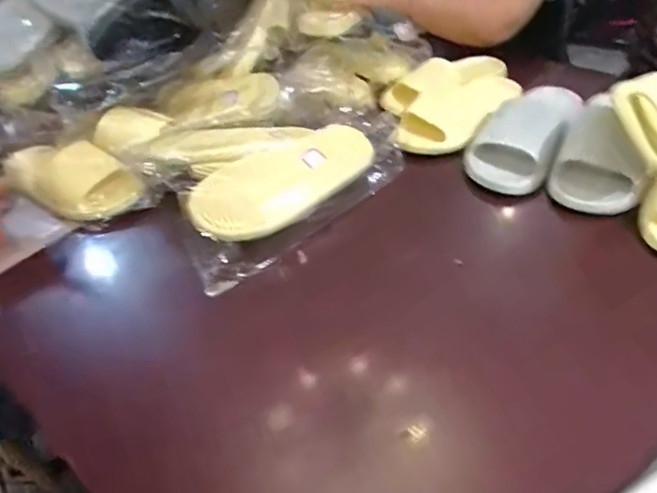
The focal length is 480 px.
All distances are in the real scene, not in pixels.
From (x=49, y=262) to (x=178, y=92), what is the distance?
33.6 cm

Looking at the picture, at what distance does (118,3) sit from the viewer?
728 millimetres

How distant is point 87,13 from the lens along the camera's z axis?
738mm

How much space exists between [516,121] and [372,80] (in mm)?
273

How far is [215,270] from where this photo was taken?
57.5cm

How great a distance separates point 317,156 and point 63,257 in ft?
1.163

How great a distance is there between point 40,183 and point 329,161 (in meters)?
0.406

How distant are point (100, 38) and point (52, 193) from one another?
253mm

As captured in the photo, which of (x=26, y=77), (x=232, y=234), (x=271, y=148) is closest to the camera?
(x=232, y=234)

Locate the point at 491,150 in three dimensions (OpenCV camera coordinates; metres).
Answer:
(0.233, -0.137, 0.676)

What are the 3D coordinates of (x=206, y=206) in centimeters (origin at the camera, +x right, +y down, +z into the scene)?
(-14.4, -4.8, 57.3)

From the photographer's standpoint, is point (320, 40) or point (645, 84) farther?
point (320, 40)

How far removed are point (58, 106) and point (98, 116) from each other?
71mm

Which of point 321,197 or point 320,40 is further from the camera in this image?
point 320,40

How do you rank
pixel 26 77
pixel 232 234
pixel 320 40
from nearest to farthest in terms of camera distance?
pixel 232 234, pixel 26 77, pixel 320 40

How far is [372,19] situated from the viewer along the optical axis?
91.5 cm

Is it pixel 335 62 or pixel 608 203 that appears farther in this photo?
pixel 335 62

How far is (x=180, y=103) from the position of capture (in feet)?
2.651

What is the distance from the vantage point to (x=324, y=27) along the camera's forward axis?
33.94 inches

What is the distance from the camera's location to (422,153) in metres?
0.705

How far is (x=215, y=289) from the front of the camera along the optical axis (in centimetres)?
54.7

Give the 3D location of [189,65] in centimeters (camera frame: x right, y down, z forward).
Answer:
(-21.6, -28.0, 74.9)

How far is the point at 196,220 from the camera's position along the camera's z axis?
1.841ft
